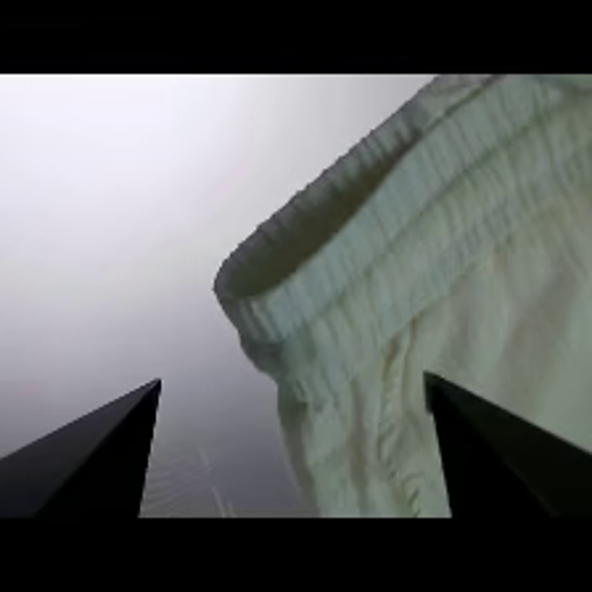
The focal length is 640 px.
Between the spot at column 294, row 479 and the spot at column 88, row 376, the one more in the foreground is the spot at column 88, row 376.
The spot at column 77, row 225 has a depth from the camera of 188 mm.
From the camera, the spot at column 199, row 321 is more distant than the spot at column 77, row 93 by 35 mm.
The vector from the spot at column 294, row 479 to the spot at column 215, row 154 has a length of 128 mm.
The z-distance from the camera to the spot at column 215, row 154 is 194 mm.
The estimated distance from the spot at column 46, row 424 to the spot at column 88, row 376 is 21 mm.
Measured from the camera, the spot at column 46, row 424 is 206 mm away.
The direct distance between the spot at column 77, row 225 and the spot at column 77, row 93 works out to 37 mm.
